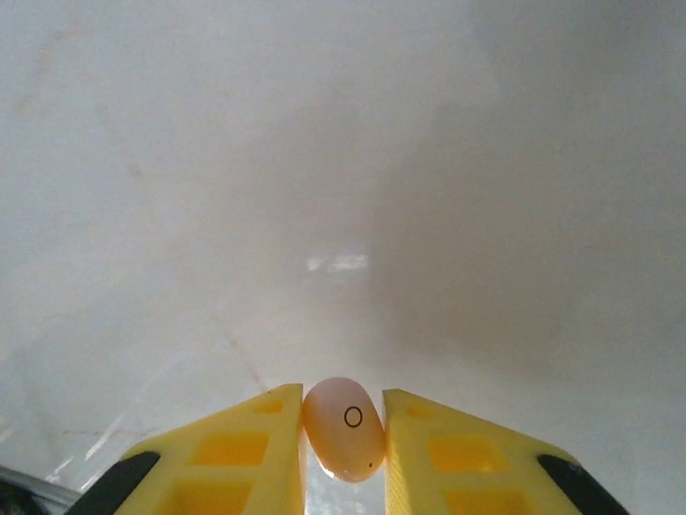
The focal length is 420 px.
Looking from the camera, how much further away is the point at (47, 181) than the pink earbud near (343, 430)? Tell me briefly.
=> Approximately 4.8 cm.
Between the point at (408, 191) and the point at (577, 17), which is nearer the lens? Tell me briefly.
=> Going with the point at (577, 17).
Give the depth of the point at (555, 123) relative to the camera. Tell me briefly.
=> Roughly 6.8 cm.
Tell me the distance from the camera to the point at (355, 398). Answer in a sentence.
=> I'd say 8.4 cm.
